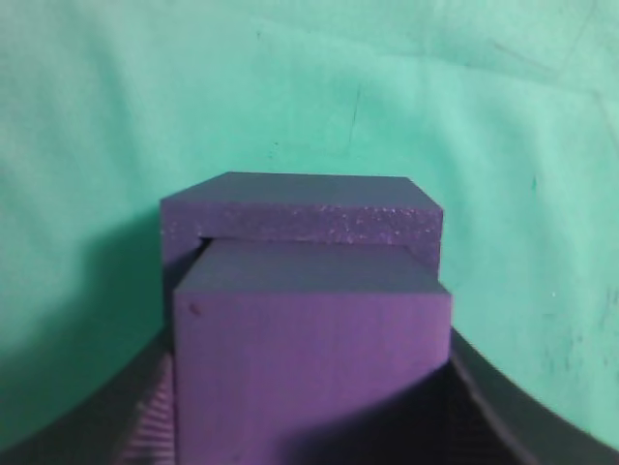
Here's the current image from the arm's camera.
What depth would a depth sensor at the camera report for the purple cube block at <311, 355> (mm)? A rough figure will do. 87 mm.
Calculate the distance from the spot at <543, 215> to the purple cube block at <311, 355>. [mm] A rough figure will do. 169 mm.
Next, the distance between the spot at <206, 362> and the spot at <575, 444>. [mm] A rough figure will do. 60 mm.
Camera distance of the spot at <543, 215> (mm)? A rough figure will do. 216 mm.
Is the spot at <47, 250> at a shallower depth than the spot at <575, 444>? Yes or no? No.
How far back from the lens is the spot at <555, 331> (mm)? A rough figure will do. 225 mm.
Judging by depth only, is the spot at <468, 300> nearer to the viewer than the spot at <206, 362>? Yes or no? No.
